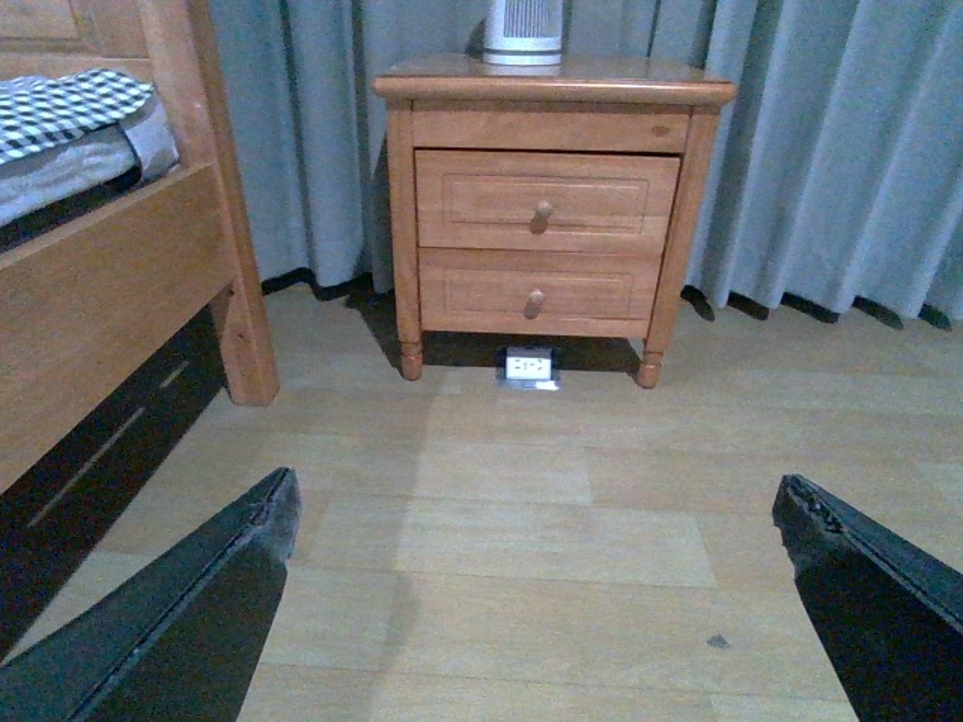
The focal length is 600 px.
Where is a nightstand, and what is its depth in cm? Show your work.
Pixel: (546, 184)
Edge pixels: (392, 215), (694, 224)
Span in pixels = sqrt((694 - 392)^2 + (224 - 215)^2) = 302 px
Physical span: about 43.6 cm
Depth = focal length * physical span / span in pixels = 600 * 43.6 / 302 = 86.6 cm
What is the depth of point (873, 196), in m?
1.08
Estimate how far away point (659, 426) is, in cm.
97.0
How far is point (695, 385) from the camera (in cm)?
107.0
